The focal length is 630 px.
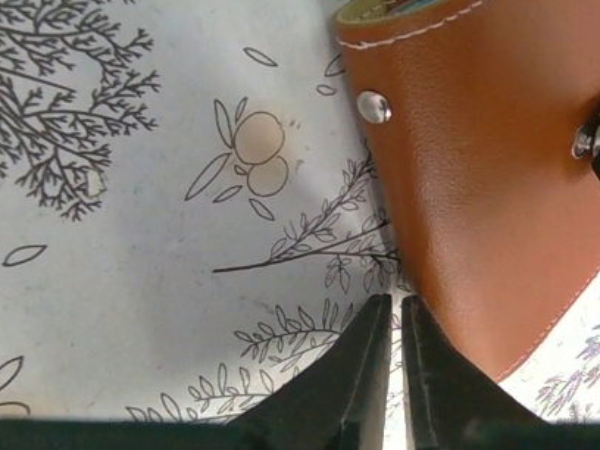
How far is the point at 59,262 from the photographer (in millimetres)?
101

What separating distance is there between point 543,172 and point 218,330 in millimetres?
80

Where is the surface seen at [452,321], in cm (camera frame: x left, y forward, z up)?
(-3.7, 14.9, -2.3)

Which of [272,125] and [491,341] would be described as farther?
[491,341]

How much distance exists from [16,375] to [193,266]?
1.22 inches

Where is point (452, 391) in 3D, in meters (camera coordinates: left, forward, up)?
(-0.021, 0.084, -0.023)

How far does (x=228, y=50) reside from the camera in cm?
10.4

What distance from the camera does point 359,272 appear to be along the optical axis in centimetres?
14.2

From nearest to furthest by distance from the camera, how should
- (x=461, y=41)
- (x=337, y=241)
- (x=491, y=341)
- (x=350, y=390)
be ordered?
1. (x=350, y=390)
2. (x=461, y=41)
3. (x=337, y=241)
4. (x=491, y=341)

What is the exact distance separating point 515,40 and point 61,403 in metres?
0.10

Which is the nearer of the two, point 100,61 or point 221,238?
point 100,61

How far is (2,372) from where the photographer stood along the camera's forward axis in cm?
10.2

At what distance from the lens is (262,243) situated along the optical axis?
123 mm

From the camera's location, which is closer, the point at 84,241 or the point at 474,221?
the point at 84,241

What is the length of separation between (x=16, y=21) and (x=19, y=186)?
22 mm

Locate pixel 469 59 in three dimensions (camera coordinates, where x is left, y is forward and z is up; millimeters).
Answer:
(-31, 113, 30)

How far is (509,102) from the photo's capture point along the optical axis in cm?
12.4

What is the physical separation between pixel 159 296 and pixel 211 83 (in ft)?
0.12

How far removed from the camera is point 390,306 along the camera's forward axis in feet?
0.42

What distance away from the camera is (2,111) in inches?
3.50

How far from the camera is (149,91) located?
3.91 inches

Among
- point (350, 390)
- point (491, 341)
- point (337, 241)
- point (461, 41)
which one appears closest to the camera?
point (350, 390)

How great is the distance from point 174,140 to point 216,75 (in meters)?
0.01
